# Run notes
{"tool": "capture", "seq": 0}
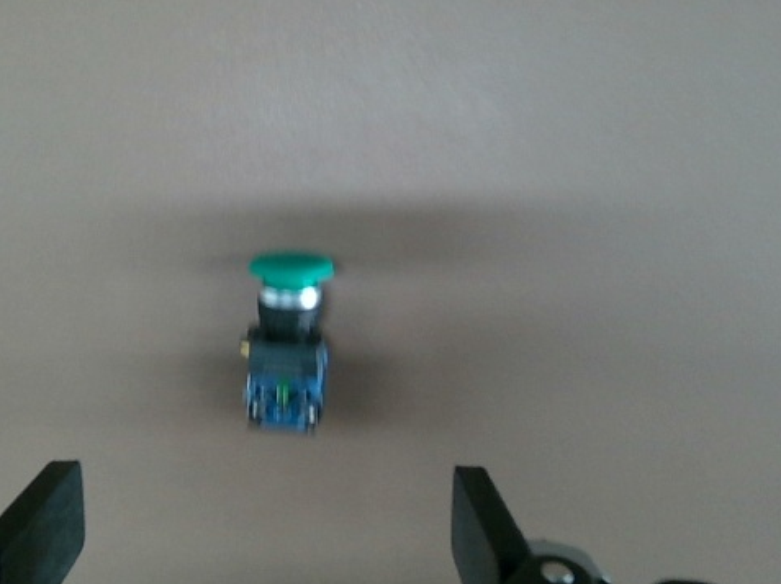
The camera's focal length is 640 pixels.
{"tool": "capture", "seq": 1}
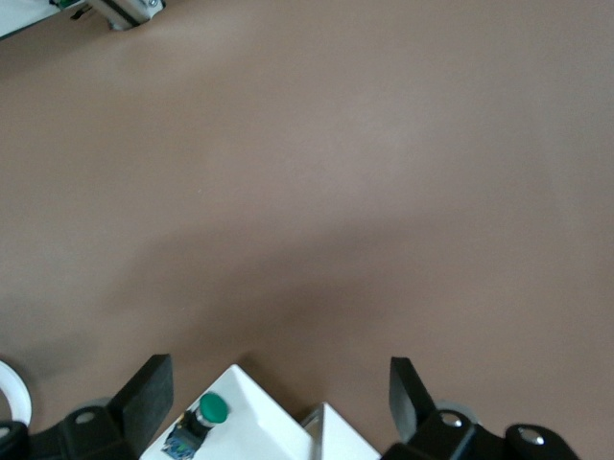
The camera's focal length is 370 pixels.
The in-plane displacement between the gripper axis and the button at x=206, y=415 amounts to 10.2 cm left and 17.5 cm down.
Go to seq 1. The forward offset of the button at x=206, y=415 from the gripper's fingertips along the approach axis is 23.2 cm.
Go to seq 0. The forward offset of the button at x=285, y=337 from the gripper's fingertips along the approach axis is 12.5 cm.
